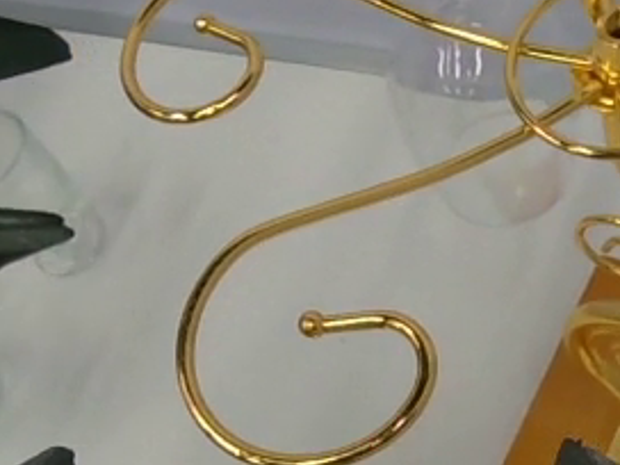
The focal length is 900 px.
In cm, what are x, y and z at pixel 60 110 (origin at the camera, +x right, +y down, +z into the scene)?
(-20.2, -9.7, 75.1)

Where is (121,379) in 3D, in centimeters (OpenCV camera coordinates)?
(-12.5, 9.9, 59.5)

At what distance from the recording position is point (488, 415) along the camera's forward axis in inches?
19.98

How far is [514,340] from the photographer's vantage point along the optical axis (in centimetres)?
52.7

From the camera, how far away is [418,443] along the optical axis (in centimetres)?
51.0

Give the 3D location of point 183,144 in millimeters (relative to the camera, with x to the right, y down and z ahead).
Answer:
(-94, -64, 689)

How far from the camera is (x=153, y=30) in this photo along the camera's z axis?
0.77 meters

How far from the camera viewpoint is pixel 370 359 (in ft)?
1.80

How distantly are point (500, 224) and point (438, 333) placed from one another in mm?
84

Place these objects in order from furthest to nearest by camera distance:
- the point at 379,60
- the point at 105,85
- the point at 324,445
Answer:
the point at 105,85, the point at 379,60, the point at 324,445

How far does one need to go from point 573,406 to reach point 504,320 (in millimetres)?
78

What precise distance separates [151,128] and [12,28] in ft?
1.34

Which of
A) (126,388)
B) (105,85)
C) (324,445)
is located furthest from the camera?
(105,85)

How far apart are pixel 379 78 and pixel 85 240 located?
24.6cm

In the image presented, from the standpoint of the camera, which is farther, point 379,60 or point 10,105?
point 10,105

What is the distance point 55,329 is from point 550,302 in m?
0.34

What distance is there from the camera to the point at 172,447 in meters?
0.56

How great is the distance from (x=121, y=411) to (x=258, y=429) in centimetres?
9.9

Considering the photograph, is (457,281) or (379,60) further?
(379,60)

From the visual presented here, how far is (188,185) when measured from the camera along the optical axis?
668mm

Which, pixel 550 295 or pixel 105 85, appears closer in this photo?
pixel 550 295

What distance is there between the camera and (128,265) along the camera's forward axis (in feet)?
2.12

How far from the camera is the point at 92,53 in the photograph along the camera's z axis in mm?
774
